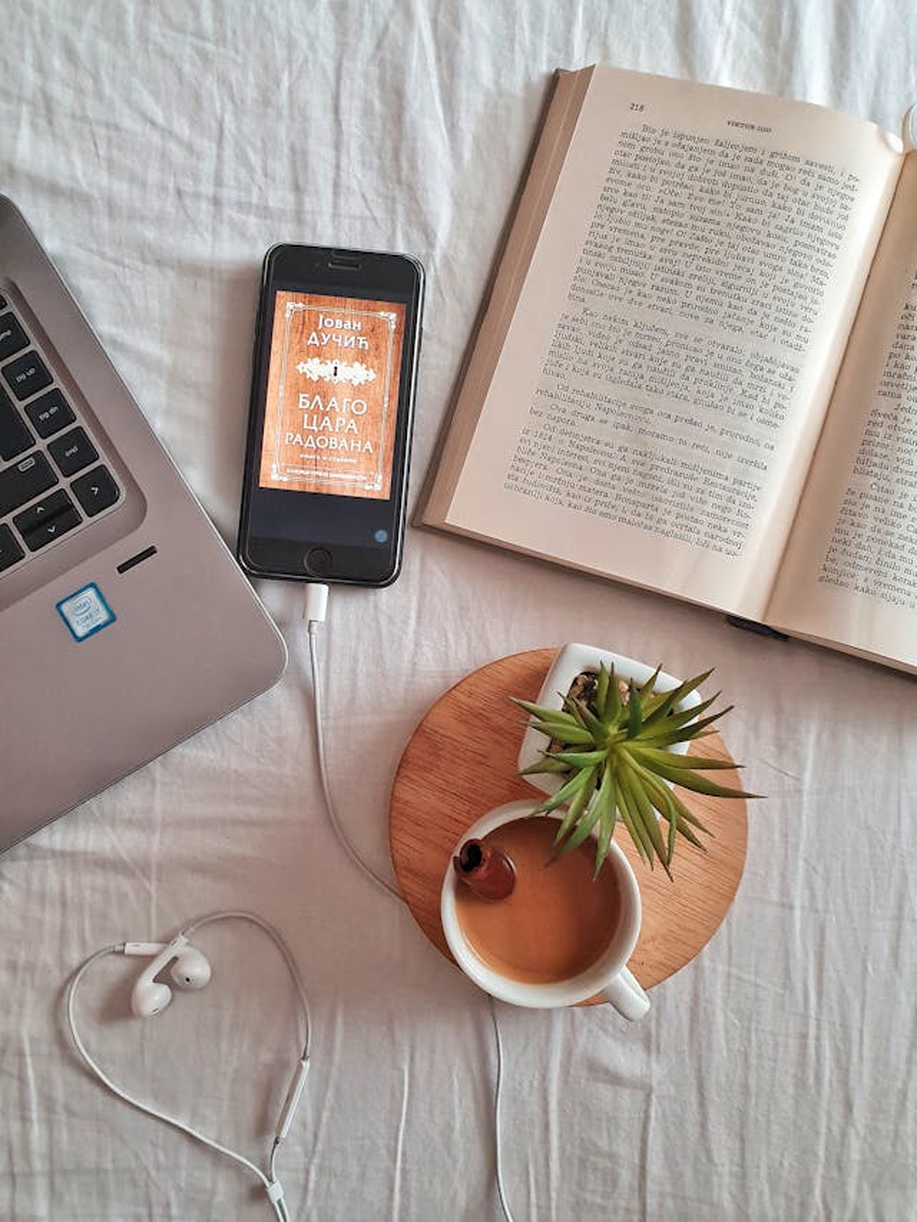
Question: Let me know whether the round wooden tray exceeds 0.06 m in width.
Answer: yes

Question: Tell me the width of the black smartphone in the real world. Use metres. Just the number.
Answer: 0.066

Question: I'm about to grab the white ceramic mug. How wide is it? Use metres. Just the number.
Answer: 0.069

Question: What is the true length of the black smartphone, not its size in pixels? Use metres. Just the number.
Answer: 0.134

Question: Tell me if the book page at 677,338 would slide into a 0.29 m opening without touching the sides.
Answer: yes

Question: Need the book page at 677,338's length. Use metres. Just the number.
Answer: 0.204

